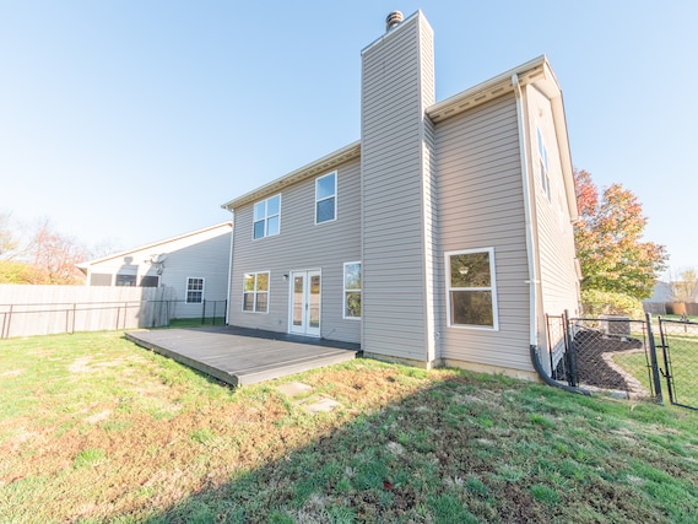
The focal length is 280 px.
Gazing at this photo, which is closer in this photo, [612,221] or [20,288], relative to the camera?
[20,288]

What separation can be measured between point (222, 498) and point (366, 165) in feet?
20.8

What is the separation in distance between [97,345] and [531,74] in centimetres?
1159

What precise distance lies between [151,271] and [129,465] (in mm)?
14980

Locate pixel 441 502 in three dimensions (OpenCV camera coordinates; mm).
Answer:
(635, 1676, 2003)

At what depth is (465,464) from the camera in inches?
97.2

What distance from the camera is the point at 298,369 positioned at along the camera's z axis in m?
5.10

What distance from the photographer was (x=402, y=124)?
6.20 metres

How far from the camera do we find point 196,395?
12.9ft

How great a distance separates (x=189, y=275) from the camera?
1540cm

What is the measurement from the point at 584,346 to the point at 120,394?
12156mm

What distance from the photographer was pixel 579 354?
8.37 meters

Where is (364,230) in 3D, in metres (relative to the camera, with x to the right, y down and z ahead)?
(0.35, -0.75, 6.62)

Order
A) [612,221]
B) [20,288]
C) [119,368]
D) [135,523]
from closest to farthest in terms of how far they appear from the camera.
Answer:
1. [135,523]
2. [119,368]
3. [20,288]
4. [612,221]

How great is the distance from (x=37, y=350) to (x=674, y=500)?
10903 mm

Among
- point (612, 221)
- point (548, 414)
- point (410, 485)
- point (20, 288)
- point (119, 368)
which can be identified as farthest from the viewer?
point (612, 221)

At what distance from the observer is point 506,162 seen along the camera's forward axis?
530cm

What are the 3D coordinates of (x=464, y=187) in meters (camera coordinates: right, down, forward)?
(2.29, -1.50, 5.77)

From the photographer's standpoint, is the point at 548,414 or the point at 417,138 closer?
the point at 548,414

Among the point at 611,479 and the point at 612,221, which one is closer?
the point at 611,479

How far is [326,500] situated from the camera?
2.01 meters

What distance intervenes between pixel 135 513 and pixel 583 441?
12.9 feet

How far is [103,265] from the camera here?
13.8 m
